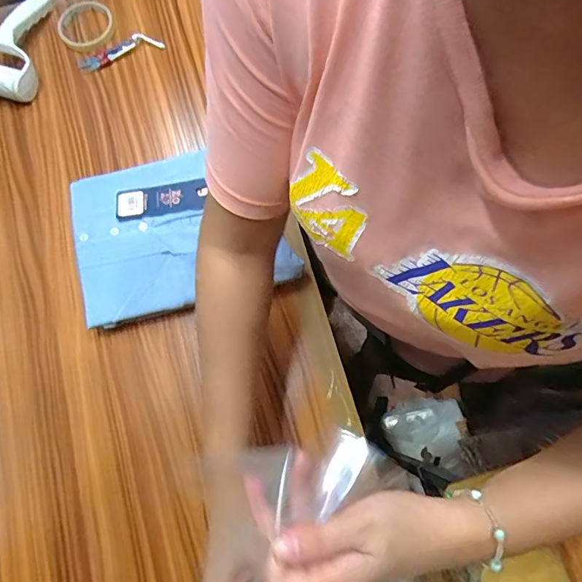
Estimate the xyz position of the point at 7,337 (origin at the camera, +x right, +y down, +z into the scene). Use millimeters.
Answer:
(-372, 61, 546)

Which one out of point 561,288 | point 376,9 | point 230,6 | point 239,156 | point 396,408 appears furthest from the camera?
point 396,408

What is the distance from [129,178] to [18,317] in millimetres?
236

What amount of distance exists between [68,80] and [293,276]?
0.484 meters

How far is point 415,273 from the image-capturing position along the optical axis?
266 mm

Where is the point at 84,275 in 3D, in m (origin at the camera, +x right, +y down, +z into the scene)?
(-0.260, -0.019, 0.522)

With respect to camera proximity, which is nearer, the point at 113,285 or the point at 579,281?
the point at 579,281

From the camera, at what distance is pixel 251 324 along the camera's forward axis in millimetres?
373

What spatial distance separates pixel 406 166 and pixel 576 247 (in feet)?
0.294

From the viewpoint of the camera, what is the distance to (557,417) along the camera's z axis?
43.44 inches

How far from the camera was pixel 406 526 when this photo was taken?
0.810 feet

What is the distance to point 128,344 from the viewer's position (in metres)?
0.536

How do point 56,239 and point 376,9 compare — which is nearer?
point 376,9

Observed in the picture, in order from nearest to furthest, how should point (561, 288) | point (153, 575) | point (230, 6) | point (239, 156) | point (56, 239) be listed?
1. point (561, 288)
2. point (230, 6)
3. point (239, 156)
4. point (153, 575)
5. point (56, 239)

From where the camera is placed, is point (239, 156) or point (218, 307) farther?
point (218, 307)

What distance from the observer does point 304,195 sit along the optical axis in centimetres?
27.4

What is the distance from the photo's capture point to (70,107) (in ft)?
2.085

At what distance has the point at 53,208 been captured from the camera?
1.934 feet

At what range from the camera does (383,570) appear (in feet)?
0.782

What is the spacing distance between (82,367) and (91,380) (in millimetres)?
21

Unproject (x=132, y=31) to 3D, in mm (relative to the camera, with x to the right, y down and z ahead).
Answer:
(-252, -414, 665)

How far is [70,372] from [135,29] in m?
0.537

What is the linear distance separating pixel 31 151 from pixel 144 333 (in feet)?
1.103
